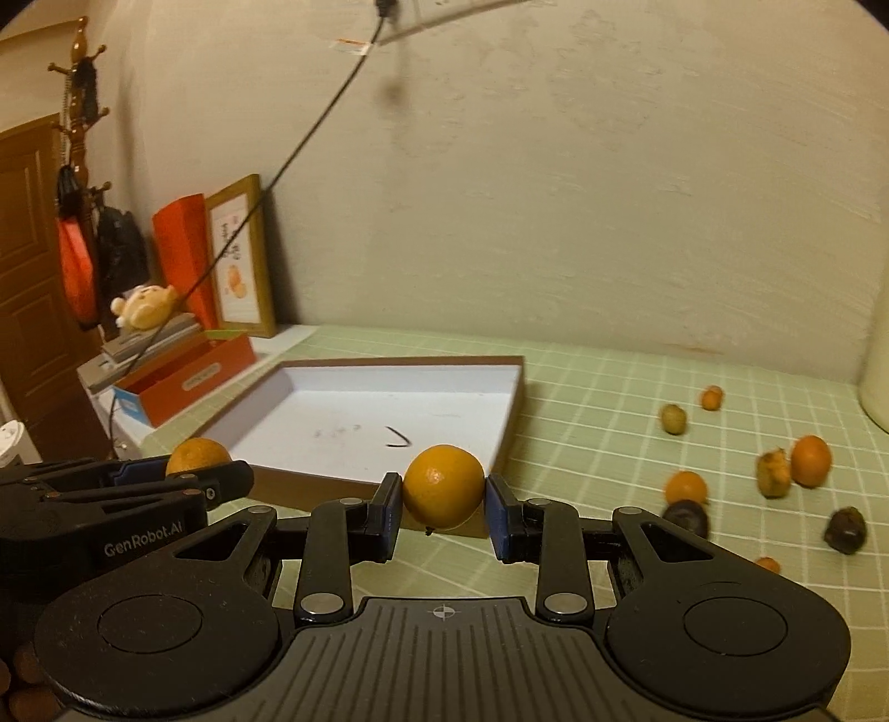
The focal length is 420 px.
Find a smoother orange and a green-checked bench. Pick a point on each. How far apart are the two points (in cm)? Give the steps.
Smoother orange: pixel (443, 485), depth ~ 13.0 cm
Green-checked bench: pixel (600, 400), depth ~ 41.3 cm
Gap in the image plane ~ 16.5 cm
Depth gap = 41.3 - 13.0 = 28.3 cm
Straight-line distance = sqrt(gap in the image plane**2 + depth gap**2) = sqrt(16.5**2 + 28.3**2) = 32.8 cm
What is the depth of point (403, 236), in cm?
63.0
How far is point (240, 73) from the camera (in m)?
0.630
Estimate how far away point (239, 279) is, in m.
0.819
